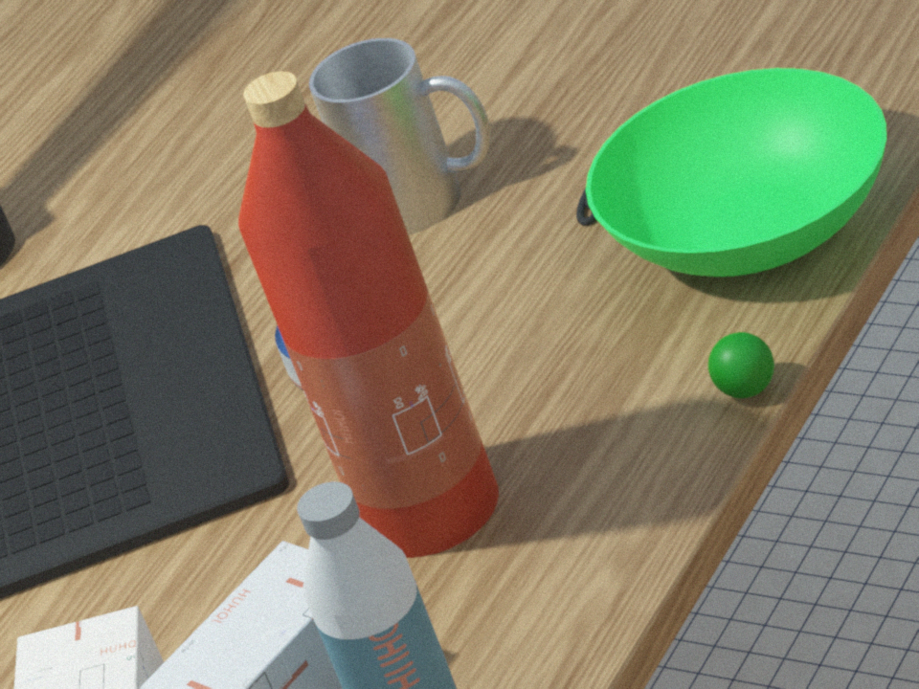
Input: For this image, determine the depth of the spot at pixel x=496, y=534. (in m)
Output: 1.79 metres
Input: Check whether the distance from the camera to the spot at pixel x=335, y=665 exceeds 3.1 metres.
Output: no
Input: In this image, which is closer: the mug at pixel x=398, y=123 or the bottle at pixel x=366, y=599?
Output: the bottle
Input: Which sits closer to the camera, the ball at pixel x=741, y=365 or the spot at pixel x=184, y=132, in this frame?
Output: the ball at pixel x=741, y=365
